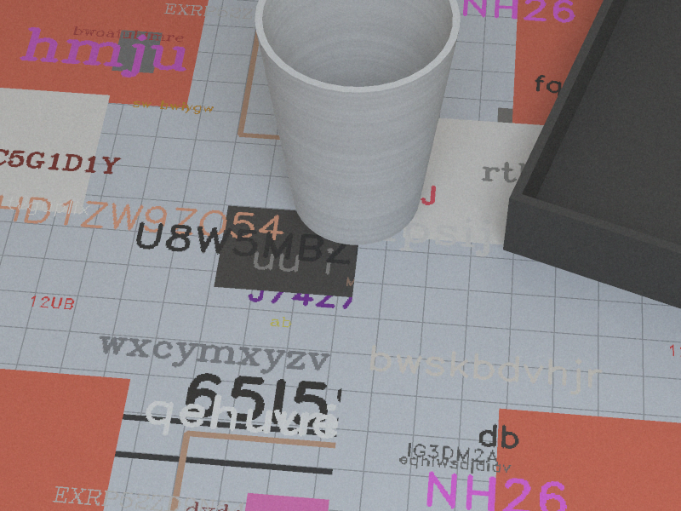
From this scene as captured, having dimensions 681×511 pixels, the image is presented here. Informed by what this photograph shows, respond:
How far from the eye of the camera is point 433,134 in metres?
0.714

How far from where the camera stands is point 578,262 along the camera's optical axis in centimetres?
73.2

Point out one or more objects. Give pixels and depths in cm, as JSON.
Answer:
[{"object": "cup", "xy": [357, 130], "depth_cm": 67.3}]

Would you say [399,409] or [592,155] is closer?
[399,409]

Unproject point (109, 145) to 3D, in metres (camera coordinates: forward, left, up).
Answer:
(0.787, 0.110, 0.052)

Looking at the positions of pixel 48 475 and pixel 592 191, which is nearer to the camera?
pixel 48 475

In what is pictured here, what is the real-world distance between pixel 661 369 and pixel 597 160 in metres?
0.116

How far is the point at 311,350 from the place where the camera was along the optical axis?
2.347ft

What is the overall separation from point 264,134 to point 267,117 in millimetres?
11

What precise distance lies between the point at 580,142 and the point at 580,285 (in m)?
0.082

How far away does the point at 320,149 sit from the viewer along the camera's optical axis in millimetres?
691

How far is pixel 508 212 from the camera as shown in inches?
28.58

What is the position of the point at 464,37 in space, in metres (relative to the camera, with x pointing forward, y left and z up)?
(0.829, -0.062, 0.109)

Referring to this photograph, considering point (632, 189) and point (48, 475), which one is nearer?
point (48, 475)

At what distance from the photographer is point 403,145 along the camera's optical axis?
69.1 cm

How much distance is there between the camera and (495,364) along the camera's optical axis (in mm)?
710

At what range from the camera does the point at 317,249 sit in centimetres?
74.8

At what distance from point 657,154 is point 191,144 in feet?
0.721
